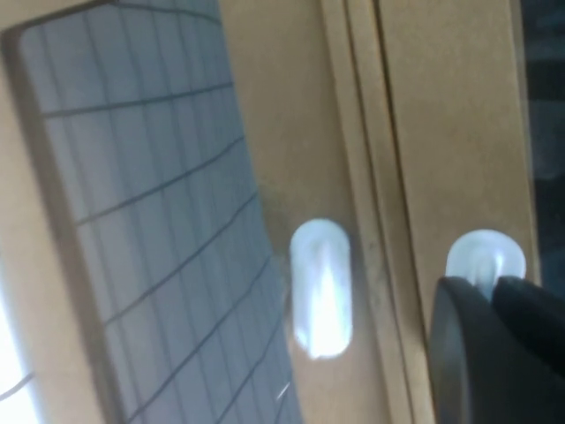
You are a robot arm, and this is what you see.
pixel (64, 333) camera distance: 0.19 meters
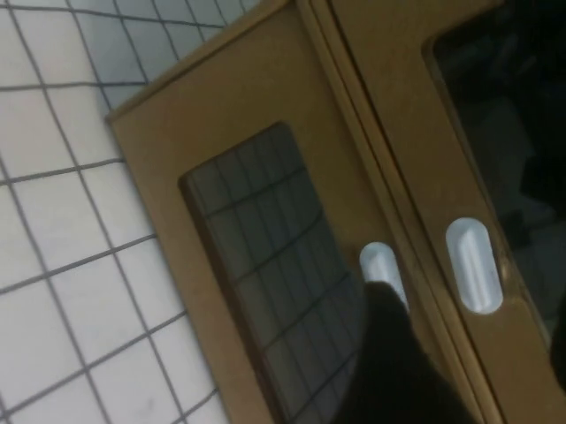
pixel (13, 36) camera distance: 0.30 meters
